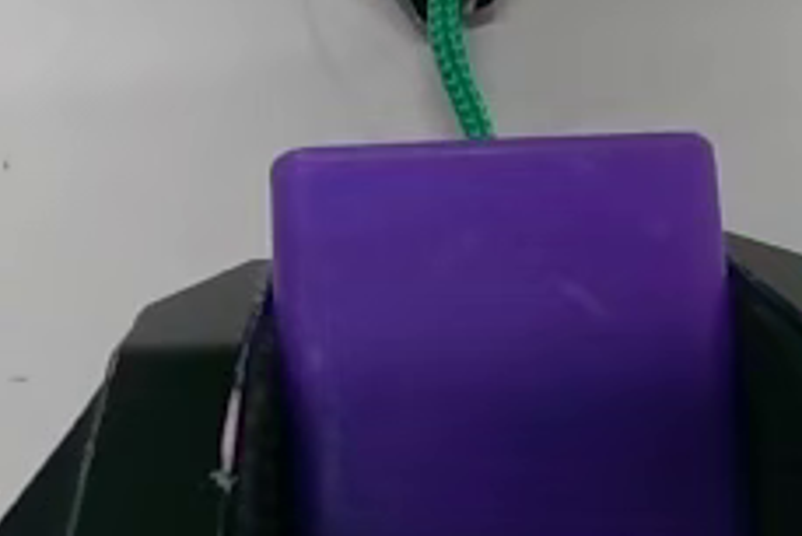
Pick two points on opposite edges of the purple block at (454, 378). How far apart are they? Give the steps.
Real size ≈ 2.6 cm
Edge pixels: (286, 388), (733, 364)
Apparent size = √((733 − 286)² + (388 − 364)²) = 448 px
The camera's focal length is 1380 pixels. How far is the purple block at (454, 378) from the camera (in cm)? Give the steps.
Distance from the camera = focal length × real size ÷ apparent size = 1380 × 2.6 ÷ 448 = 8.0 cm
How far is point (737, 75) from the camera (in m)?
0.114
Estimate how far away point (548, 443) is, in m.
0.080
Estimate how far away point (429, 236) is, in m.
0.083
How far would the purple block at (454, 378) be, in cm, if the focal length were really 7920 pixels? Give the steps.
Distance from the camera = focal length × real size ÷ apparent size = 7920 × 2.6 ÷ 448 = 46.0 cm
